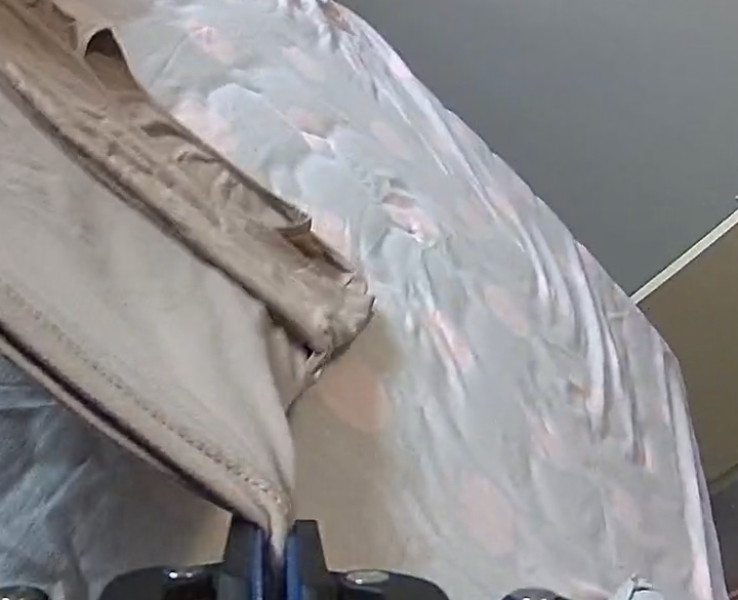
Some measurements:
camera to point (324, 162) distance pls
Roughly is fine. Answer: 0.8 metres.
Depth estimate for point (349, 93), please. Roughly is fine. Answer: 1.0 metres.
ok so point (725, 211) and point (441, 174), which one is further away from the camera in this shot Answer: Point (725, 211).
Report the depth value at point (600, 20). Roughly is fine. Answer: 1.9 metres.
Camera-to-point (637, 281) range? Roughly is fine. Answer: 2.1 metres.
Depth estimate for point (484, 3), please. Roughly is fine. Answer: 1.9 metres.
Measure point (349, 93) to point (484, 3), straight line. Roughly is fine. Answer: 1.1 metres.
